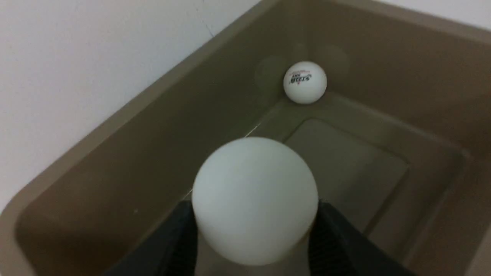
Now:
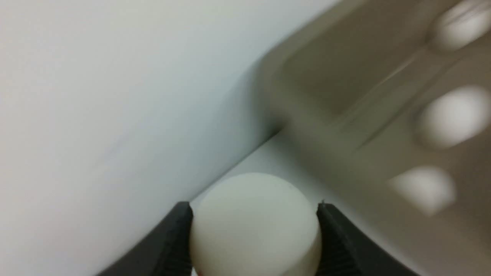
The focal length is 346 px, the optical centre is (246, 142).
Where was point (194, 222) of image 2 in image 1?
on the gripper
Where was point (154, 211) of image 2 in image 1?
out of view
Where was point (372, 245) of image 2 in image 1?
on the gripper
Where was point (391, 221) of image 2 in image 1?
out of view
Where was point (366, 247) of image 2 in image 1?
on the gripper
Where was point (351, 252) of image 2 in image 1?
on the gripper
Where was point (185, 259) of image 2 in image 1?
on the gripper
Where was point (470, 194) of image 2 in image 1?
out of view
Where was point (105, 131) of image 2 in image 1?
out of view
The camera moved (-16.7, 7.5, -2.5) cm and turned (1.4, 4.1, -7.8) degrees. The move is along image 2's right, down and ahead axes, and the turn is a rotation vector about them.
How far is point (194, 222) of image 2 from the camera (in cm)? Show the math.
In image 1: it moves with the camera, so can't triangulate
Estimated depth ≈ 10.5 cm
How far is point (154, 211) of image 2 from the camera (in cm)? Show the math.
In image 1: out of view, so can't triangulate
Estimated depth ≈ 26.9 cm
